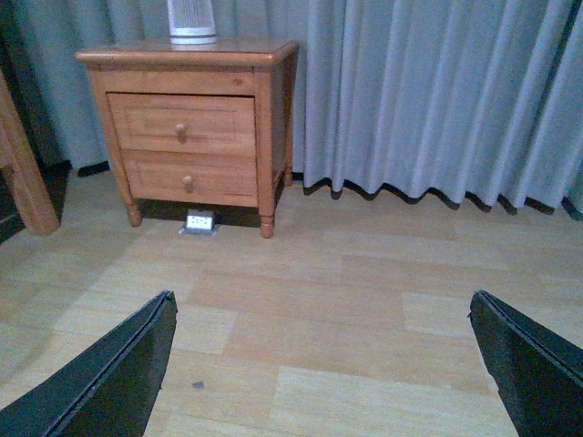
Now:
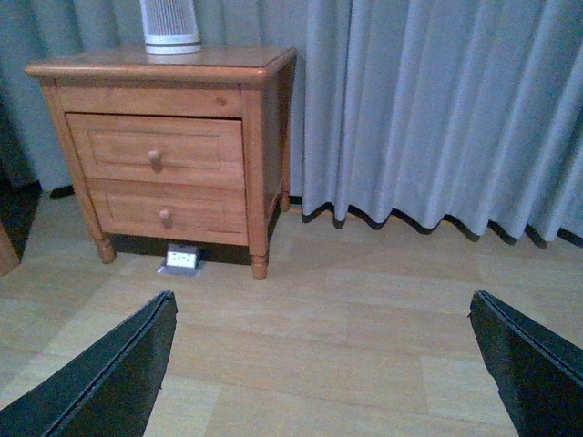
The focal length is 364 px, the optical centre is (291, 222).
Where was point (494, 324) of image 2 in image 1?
on the gripper
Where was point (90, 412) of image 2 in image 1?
on the gripper
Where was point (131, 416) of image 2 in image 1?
on the gripper
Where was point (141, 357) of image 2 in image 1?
on the gripper
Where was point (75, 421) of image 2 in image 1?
on the gripper
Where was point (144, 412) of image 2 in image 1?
on the gripper
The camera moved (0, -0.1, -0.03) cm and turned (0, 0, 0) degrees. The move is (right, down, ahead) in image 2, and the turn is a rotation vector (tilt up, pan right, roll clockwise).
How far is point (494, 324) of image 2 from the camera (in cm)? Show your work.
Match in image 1: it moves with the camera, so can't triangulate
Depth ≈ 8.9 cm
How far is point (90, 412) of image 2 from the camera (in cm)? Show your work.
Match in image 1: it moves with the camera, so can't triangulate
Depth ≈ 6.5 cm
